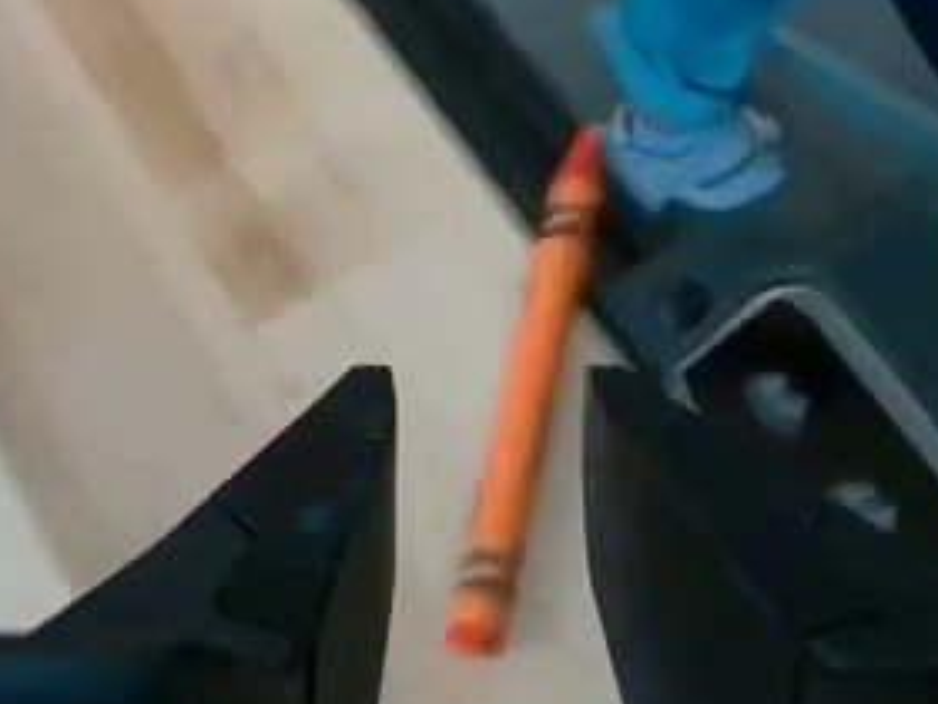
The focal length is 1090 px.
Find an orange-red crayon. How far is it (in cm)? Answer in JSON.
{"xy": [484, 591], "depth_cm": 16.3}
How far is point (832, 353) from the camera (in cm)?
13.8
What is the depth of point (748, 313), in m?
0.147
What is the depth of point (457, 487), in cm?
17.5
